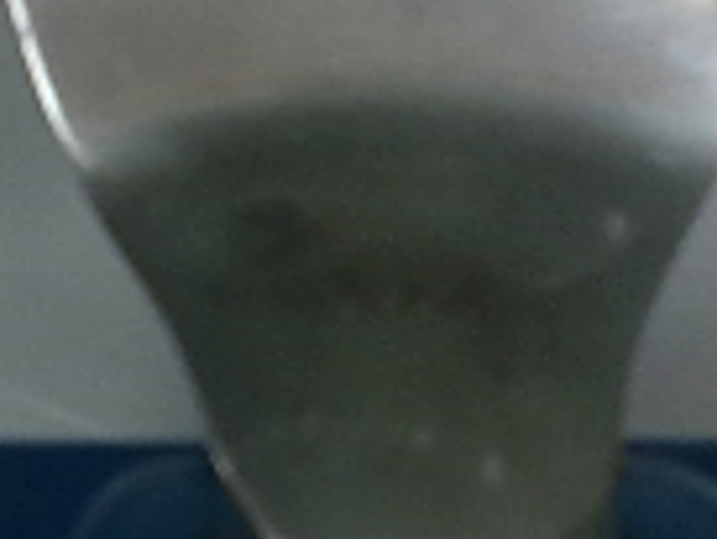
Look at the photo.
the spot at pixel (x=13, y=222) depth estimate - 11.4 cm
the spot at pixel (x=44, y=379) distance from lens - 11.0 cm
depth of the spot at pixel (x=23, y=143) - 11.6 cm
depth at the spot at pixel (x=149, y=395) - 11.0 cm
